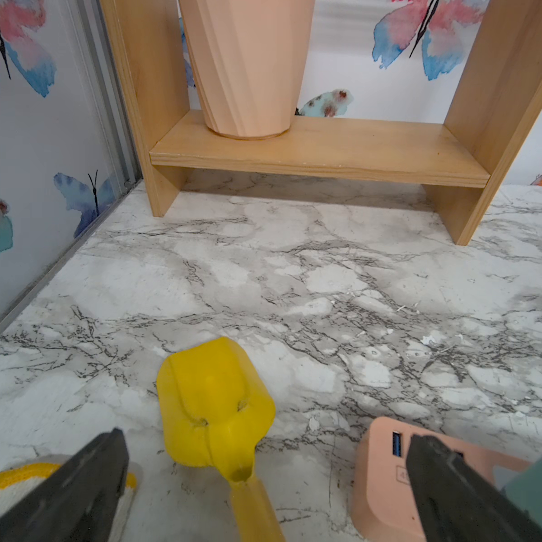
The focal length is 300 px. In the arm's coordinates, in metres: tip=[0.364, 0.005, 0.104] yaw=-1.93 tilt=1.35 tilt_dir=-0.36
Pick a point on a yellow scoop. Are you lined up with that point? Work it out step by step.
Yellow scoop: at (215, 404)
Spot straight below the gripper: (261, 518)
Gap right in the picture ≈ -0.027 m
Gap up in the picture ≈ 0.051 m
Picture right, in the arm's axes = (cos(yaw), sin(yaw)) = (cos(-1.93), sin(-1.93)) = (-0.352, -0.936)
Picture up, in the arm's axes = (-sin(yaw), cos(yaw)) = (0.936, -0.352)
Move = gap right * picture right + gap up * picture up = -0.027 * (-0.352, -0.936) + 0.051 * (0.936, -0.352) = (0.057, 0.007) m
New position = tip + move = (0.364, 0.005) + (0.057, 0.007) = (0.421, 0.012) m
Distance to move = sqrt(0.057^2 + 0.007^2) = 0.057 m
Lined up (within 0.02 m)? 0.057 >= 0.02, so no
